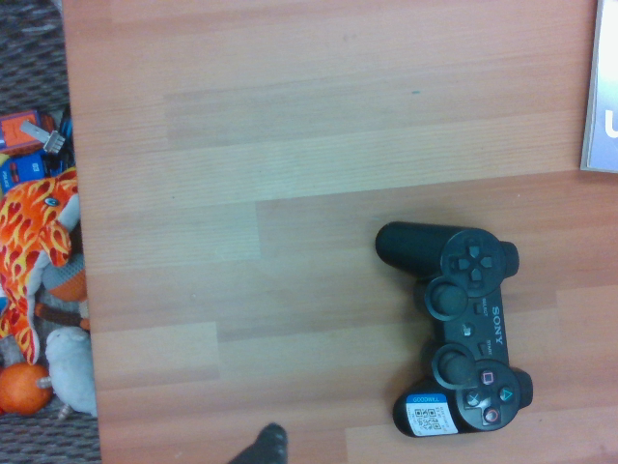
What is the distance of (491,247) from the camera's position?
0.39 meters

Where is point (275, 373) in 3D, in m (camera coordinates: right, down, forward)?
(-0.026, 0.109, 0.434)

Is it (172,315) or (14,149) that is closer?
(172,315)

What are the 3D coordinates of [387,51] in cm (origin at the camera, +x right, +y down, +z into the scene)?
(5.7, -12.9, 43.6)

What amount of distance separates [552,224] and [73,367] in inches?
26.28

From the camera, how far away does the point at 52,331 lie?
878 millimetres

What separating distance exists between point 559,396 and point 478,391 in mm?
92

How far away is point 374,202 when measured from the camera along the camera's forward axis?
0.43m

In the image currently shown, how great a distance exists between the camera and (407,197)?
1.426ft

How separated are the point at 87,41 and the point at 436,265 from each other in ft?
0.99

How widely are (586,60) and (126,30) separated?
1.116 ft

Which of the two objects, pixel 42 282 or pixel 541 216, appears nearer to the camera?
pixel 541 216

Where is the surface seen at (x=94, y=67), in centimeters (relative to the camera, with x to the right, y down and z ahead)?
(-16.0, -11.8, 43.9)

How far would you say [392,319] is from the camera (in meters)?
0.43

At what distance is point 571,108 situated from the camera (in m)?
0.43

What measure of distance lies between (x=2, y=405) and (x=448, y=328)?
2.415ft

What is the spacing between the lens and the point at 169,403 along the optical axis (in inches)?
17.12

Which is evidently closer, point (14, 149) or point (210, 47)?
point (210, 47)

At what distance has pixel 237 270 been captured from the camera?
435 mm

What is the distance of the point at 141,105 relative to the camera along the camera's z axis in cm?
43.8

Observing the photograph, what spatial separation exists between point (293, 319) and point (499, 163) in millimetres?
191
